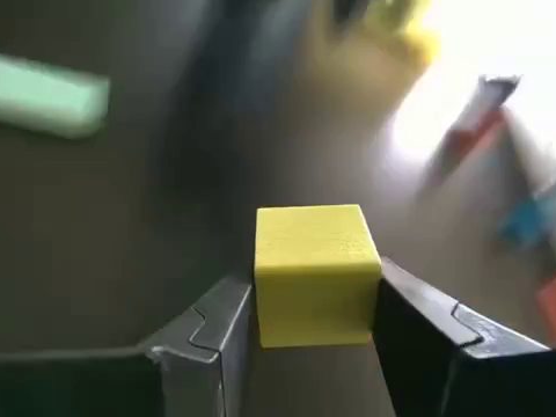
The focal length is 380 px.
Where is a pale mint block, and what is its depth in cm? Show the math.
Pixel: (36, 96)
Endpoints: (18, 125), (32, 62)
Size in the image = √((32 - 18)² + (125 - 62)²) = 65 px
Actual size ≈ 3.6 cm
Depth = focal length · actual size / size in the image = 380 · 3.6 / 65 = 21.0 cm
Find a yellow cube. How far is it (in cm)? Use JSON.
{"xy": [316, 260], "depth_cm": 9.2}
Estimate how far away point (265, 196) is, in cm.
27.6
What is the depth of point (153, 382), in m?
0.037
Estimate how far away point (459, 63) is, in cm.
56.2
